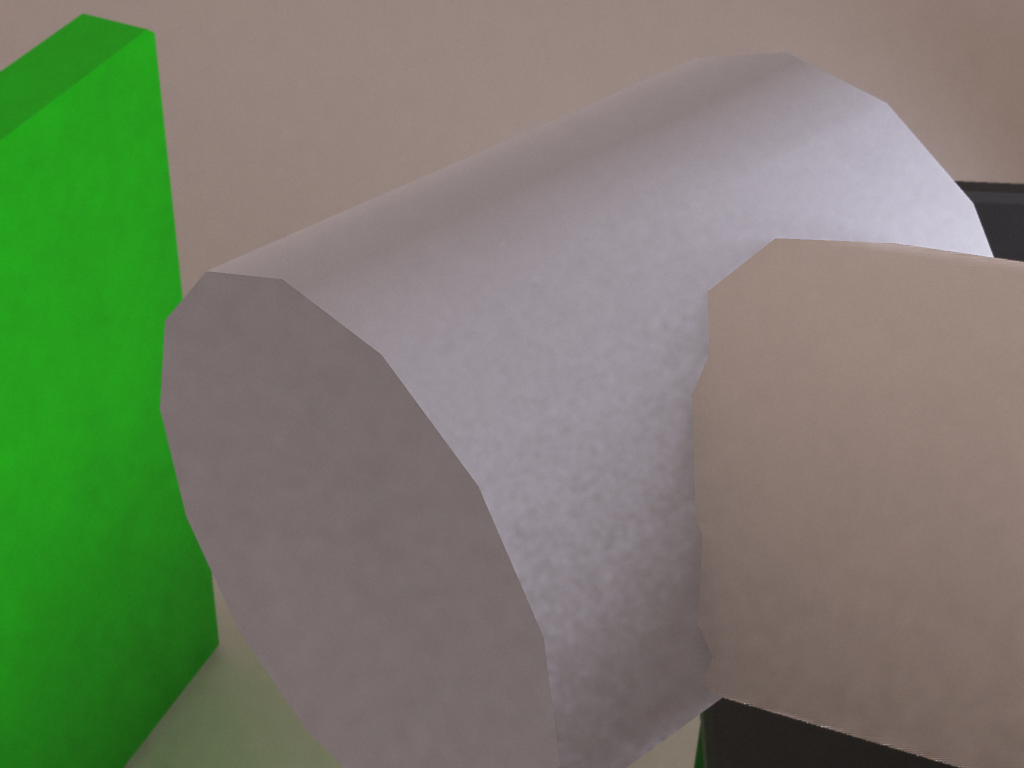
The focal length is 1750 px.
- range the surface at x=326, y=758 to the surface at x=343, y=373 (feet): 5
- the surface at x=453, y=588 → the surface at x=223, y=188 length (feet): 8
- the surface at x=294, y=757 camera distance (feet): 6
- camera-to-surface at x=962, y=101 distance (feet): 10
